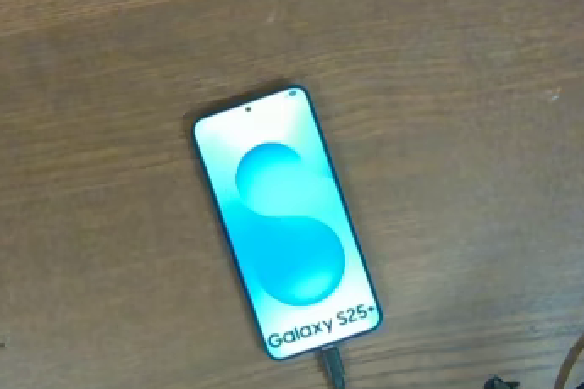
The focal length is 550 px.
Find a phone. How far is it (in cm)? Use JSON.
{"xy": [263, 151], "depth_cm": 33.7}
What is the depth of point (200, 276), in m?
0.35
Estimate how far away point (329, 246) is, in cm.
33.9
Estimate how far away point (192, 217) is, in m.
0.35
